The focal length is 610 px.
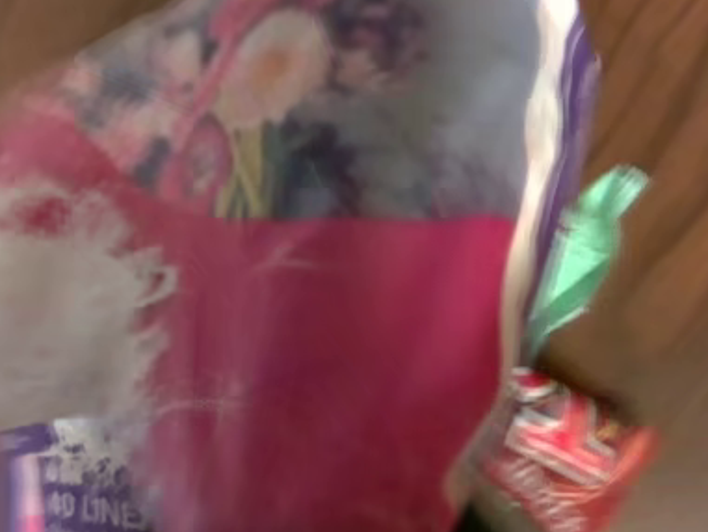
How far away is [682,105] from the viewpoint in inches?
8.49

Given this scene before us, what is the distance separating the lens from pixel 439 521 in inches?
2.74

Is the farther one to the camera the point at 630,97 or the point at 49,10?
the point at 49,10

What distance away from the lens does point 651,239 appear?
0.699 feet

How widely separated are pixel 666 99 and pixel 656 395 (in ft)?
0.331

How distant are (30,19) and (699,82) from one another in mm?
280

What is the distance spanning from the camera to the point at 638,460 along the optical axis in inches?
7.51

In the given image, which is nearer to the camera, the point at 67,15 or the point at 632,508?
the point at 632,508

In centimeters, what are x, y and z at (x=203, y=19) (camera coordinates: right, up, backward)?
(-6.2, 10.1, -24.6)

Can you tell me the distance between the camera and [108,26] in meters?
0.265

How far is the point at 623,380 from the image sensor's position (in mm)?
210

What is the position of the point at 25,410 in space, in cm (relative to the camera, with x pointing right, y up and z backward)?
(-14.3, -6.3, -24.9)

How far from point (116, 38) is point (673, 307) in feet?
0.811

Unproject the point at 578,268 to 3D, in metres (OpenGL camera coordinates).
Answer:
(0.075, -0.001, -0.209)

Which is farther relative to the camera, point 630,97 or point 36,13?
point 36,13

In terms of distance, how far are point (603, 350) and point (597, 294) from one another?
19 mm

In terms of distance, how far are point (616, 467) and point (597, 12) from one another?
6.15 inches

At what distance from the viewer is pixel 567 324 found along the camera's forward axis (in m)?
0.216

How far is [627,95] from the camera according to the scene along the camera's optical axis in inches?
8.63

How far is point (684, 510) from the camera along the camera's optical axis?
20.3 cm

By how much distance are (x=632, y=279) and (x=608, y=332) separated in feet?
0.064
